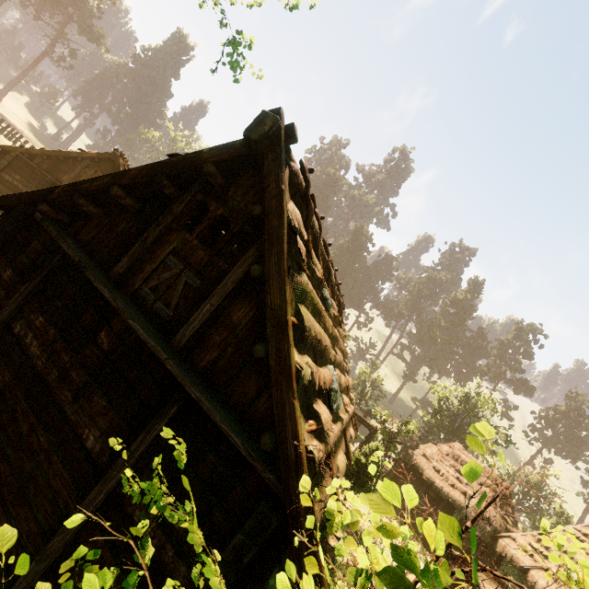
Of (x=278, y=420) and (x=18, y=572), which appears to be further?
(x=278, y=420)

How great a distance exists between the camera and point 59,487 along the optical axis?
4410 mm

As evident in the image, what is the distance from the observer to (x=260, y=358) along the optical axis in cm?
407

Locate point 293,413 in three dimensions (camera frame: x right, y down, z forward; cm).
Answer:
(-2, 151, 372)

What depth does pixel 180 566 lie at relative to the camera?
3.72 m

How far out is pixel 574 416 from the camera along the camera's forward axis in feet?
167

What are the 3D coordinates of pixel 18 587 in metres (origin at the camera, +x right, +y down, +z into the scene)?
(-3.76, 4.00, 4.02)

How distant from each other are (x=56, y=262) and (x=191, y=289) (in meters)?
2.81

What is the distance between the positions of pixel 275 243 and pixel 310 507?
11.3 feet

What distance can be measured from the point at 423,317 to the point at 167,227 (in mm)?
63664

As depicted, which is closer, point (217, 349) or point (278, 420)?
point (278, 420)

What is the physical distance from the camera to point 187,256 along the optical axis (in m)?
5.54

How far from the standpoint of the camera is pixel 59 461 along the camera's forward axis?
4.54 metres

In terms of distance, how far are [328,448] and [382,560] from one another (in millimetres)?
3305

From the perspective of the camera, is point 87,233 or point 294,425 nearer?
point 294,425

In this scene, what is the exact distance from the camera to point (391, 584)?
1.23 m

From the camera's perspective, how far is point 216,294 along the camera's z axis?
4992 mm

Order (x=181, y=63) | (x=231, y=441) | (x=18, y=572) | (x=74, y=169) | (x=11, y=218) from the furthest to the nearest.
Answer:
(x=181, y=63)
(x=74, y=169)
(x=11, y=218)
(x=231, y=441)
(x=18, y=572)

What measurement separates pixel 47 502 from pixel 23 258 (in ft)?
15.2

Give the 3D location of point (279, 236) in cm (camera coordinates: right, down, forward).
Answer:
(-23, -89, 453)

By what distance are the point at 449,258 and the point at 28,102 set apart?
111833 millimetres

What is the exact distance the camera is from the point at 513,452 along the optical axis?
78688 millimetres

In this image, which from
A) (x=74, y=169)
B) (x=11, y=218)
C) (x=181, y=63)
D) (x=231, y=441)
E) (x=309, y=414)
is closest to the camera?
(x=231, y=441)
